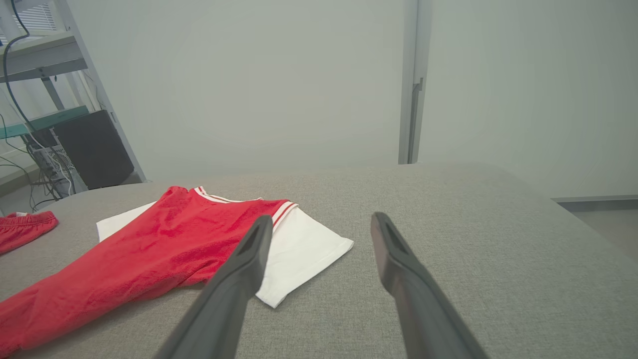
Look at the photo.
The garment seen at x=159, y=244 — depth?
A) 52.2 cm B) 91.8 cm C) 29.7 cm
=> C
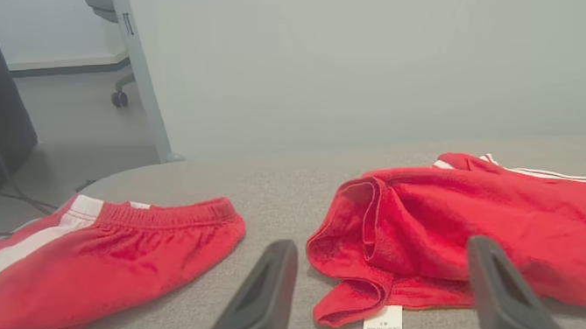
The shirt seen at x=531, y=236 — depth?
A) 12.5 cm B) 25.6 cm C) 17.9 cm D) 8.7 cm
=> B
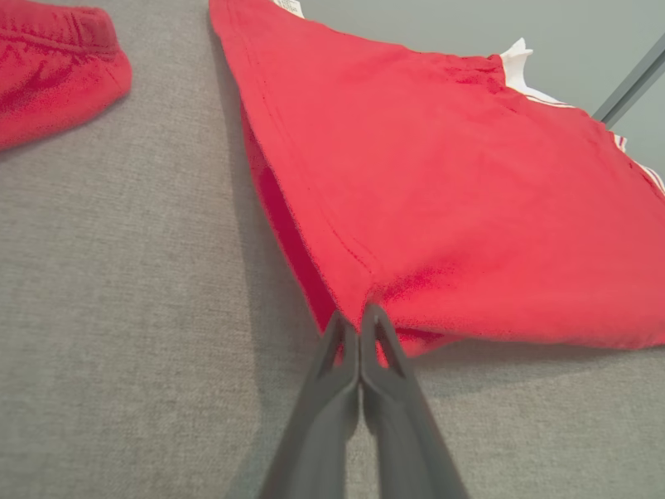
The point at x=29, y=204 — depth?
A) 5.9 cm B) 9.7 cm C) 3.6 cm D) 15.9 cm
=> D
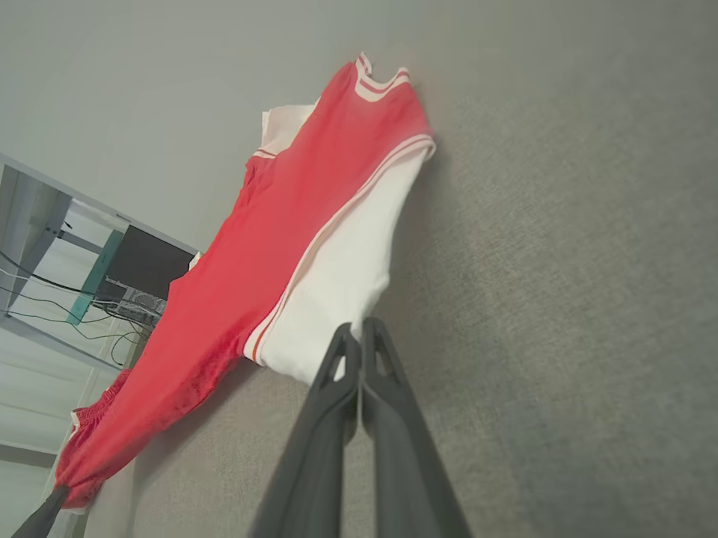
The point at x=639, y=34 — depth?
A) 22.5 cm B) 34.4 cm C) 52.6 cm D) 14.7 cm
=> D
